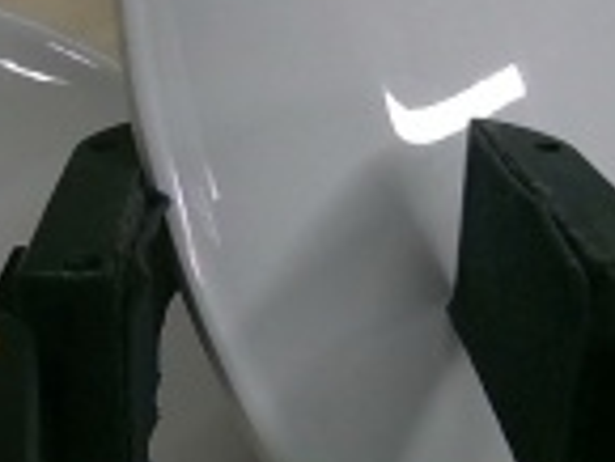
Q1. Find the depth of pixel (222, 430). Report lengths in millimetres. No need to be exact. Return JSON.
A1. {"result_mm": 170}

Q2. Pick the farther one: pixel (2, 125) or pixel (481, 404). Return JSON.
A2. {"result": "pixel (2, 125)"}

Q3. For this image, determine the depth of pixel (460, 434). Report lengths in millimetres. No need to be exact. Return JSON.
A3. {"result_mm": 93}

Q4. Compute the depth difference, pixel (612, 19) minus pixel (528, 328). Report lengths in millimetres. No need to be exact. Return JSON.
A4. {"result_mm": 47}

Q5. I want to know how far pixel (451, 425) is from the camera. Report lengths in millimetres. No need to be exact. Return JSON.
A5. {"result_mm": 93}

